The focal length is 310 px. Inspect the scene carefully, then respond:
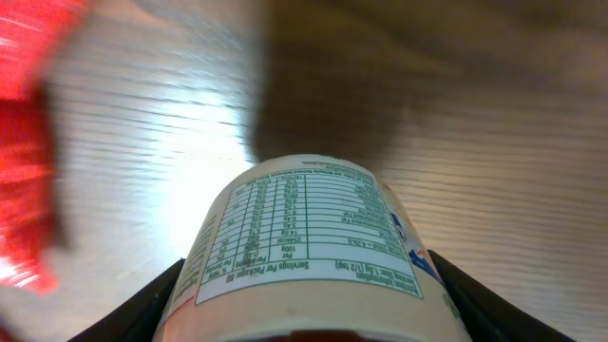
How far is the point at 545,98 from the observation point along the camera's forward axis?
11.8cm

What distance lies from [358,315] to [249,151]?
8.8cm

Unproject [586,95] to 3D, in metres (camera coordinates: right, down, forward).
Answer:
(0.110, -0.029, 0.118)

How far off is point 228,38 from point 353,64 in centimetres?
4.5

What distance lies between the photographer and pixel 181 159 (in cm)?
12.8

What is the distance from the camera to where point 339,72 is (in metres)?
0.112

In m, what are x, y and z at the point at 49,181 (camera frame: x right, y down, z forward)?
(-0.106, 0.005, 0.129)

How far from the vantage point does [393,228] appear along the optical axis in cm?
7.3

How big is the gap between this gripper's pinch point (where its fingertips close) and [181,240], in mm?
78

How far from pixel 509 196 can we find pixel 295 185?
11.3 cm

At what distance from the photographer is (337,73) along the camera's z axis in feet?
0.369

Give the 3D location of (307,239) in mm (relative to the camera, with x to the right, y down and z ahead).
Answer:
(1, 14, 62)

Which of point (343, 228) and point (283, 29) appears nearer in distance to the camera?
point (343, 228)

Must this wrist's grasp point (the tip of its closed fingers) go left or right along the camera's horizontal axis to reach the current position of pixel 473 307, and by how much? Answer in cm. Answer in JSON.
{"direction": "right", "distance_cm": 3.5}

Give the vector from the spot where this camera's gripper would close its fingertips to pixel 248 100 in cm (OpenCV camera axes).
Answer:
(-2.0, -6.1, 2.2)

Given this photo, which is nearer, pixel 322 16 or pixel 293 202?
pixel 293 202

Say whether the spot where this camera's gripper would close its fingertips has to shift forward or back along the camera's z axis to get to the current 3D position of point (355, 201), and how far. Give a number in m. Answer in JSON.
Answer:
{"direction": "back", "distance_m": 0.019}

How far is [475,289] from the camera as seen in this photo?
0.066 meters

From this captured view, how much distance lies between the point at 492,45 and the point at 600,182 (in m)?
0.087

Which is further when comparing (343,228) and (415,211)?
(415,211)

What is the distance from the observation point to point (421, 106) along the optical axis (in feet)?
0.389

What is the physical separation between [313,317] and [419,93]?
0.095m

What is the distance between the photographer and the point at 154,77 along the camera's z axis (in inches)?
4.41

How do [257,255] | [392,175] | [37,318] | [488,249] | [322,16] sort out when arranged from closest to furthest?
[257,255], [322,16], [392,175], [488,249], [37,318]

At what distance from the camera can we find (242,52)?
0.356ft

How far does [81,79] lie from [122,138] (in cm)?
2.5

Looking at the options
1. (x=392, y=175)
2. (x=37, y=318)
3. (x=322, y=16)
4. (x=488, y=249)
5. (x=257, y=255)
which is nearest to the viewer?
(x=257, y=255)
